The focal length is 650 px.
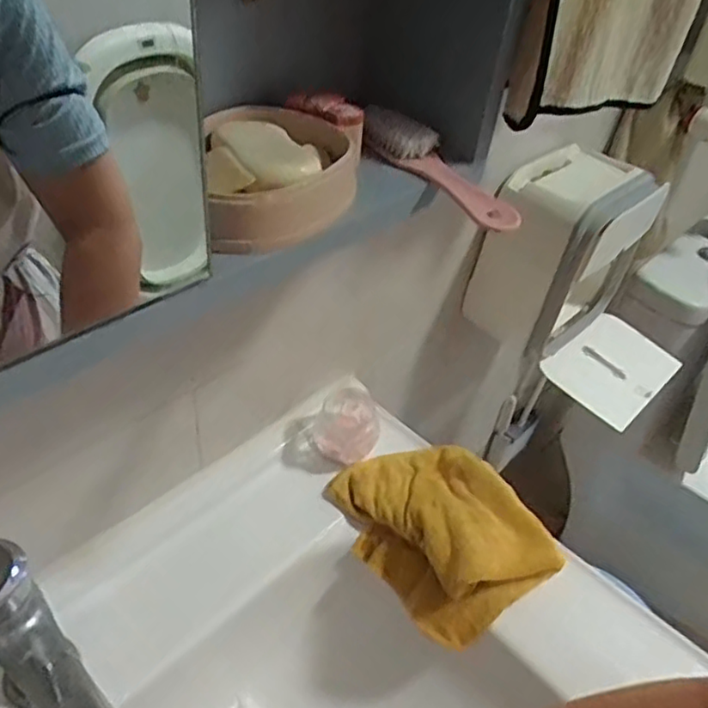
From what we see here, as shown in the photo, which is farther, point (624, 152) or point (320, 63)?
point (624, 152)

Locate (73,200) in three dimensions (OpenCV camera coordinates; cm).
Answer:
(-25.3, -13.8, 58.4)

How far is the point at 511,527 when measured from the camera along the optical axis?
587 millimetres

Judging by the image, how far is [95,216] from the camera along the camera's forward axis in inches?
23.12

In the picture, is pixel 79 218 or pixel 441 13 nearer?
pixel 441 13

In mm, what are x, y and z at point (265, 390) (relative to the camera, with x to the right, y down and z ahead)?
(-89, 37, 656)

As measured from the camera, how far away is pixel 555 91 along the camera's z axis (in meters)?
0.514

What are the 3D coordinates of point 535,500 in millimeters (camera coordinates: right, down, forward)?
(434, 350, 1549)

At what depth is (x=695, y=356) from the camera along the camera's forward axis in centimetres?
111.3

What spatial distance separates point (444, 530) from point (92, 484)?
0.314 meters

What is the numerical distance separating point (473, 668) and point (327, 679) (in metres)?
0.138

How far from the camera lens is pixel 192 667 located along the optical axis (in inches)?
24.00

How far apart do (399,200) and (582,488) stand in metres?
1.082

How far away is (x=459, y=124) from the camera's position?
0.442 metres

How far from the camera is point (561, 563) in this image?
580 millimetres

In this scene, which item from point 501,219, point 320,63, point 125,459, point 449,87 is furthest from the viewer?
point 125,459

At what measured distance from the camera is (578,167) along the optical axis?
0.846 meters

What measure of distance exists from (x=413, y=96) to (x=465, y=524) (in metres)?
0.362

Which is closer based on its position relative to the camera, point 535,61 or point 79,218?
point 535,61

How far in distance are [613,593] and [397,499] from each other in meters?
0.206

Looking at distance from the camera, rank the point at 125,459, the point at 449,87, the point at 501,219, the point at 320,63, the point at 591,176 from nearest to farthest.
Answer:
the point at 501,219
the point at 449,87
the point at 320,63
the point at 125,459
the point at 591,176

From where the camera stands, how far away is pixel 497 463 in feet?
4.465

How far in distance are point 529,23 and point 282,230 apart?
0.680 feet
